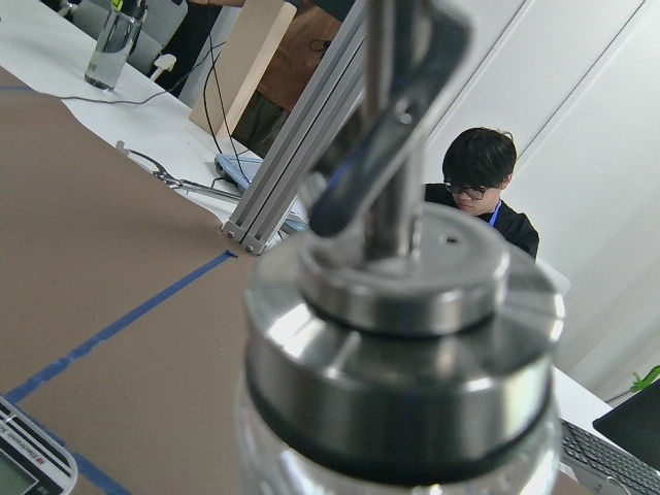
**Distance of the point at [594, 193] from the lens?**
Roughly 229.6 cm

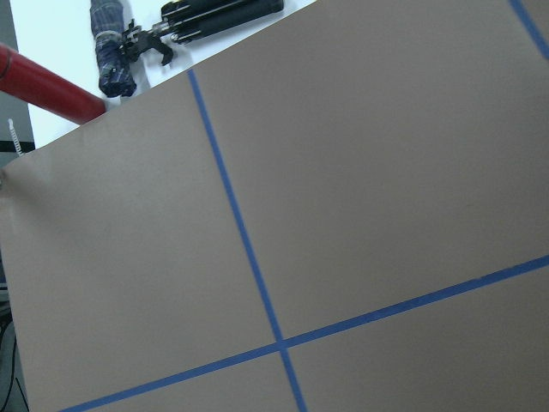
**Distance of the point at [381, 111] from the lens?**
Roughly 47.9 cm

